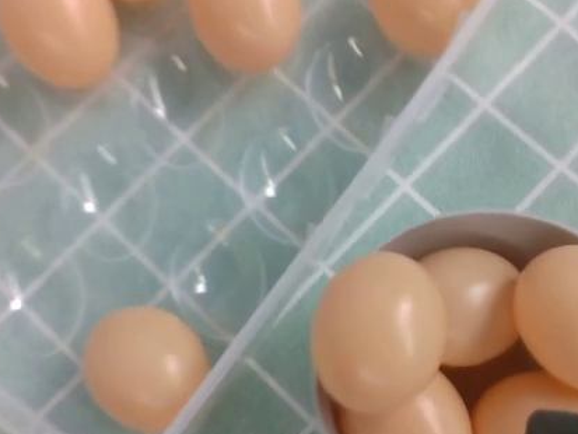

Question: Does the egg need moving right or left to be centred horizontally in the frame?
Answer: Right.

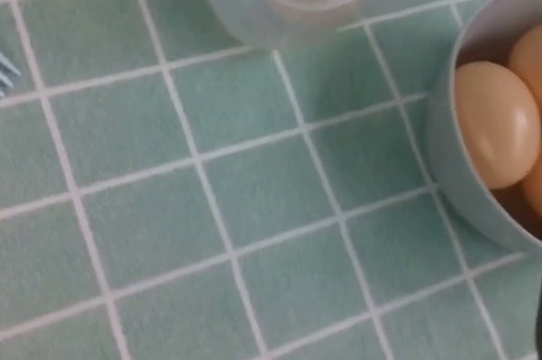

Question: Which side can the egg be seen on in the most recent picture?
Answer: Right.

